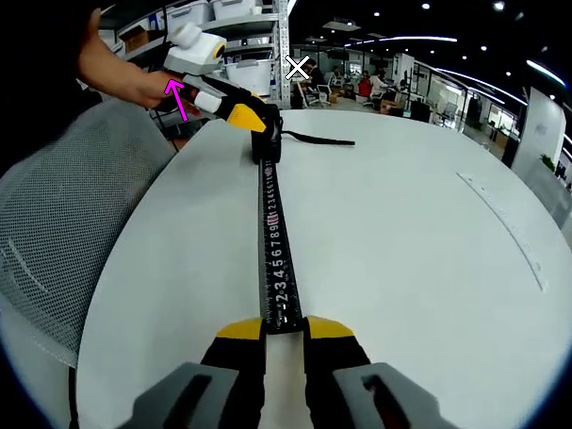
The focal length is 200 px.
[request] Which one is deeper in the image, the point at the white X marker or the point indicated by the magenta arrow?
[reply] point at the white X marker
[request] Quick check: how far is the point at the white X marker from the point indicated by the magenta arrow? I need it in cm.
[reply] 454.4
